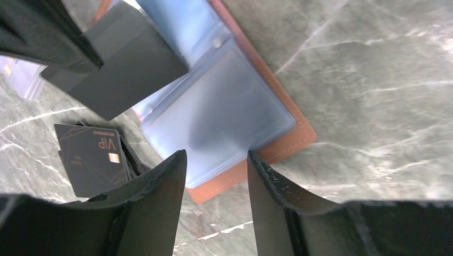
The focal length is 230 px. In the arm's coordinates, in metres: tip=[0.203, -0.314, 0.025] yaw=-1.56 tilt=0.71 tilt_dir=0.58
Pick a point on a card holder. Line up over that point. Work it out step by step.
Card holder: at (225, 112)
Where the gripper would land: (221, 152)
Gap right in the picture ≈ 0.002 m
Gap up in the picture ≈ 0.027 m
Picture right, in the arm's axes = (cos(yaw), sin(yaw)) = (cos(-1.56), sin(-1.56)) = (0.011, -1.000)
Picture up, in the arm's axes = (-sin(yaw), cos(yaw)) = (1.000, 0.011)
Move = gap right × picture right + gap up × picture up = 0.002 × (0.011, -1.000) + 0.027 × (1.000, 0.011) = (0.027, -0.002) m
New position = tip + move = (0.203, -0.314) + (0.027, -0.002) = (0.230, -0.316) m
Length of the move = √(0.027² + (-0.002)²) = 0.027 m
Lined up before moving (within 0.02 m)? 0.027 ≥ 0.02, so no
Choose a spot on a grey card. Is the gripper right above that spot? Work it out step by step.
Grey card: at (125, 66)
Where the gripper would land: (221, 152)
Gap right in the picture ≈ -0.060 m
Gap up in the picture ≈ 0.055 m
Picture right, in the arm's axes = (cos(yaw), sin(yaw)) = (cos(-1.56), sin(-1.56)) = (0.011, -1.000)
Picture up, in the arm's axes = (-sin(yaw), cos(yaw)) = (1.000, 0.011)
Move = gap right × picture right + gap up × picture up = -0.060 × (0.011, -1.000) + 0.055 × (1.000, 0.011) = (0.054, 0.061) m
New position = tip + move = (0.203, -0.314) + (0.054, 0.061) = (0.257, -0.253) m
Length of the move = √(0.054² + 0.061²) = 0.081 m
Lined up (within 0.02 m)? 0.081 ≥ 0.02, so no
